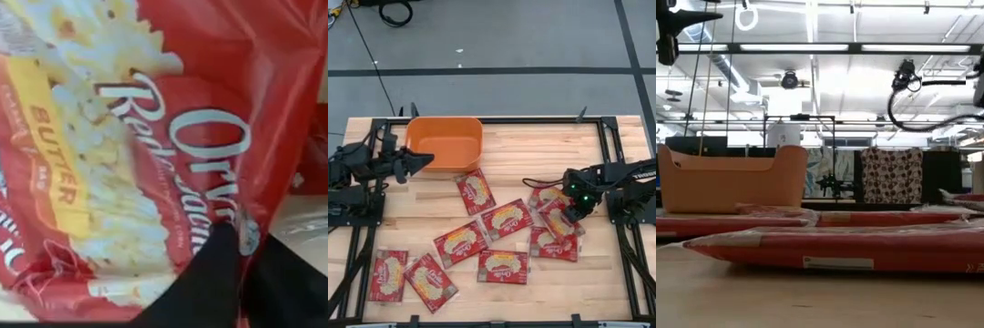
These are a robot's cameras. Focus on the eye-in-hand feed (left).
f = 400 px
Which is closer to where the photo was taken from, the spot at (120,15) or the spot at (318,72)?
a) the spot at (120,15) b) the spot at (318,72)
b
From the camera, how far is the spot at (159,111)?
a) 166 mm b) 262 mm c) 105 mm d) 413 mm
c
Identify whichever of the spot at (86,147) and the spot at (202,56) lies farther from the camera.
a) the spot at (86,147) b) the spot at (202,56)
a
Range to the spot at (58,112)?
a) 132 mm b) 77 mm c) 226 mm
a
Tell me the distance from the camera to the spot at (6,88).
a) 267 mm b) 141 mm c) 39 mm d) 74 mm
b
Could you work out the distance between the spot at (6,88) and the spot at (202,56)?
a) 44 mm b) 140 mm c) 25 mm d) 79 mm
d
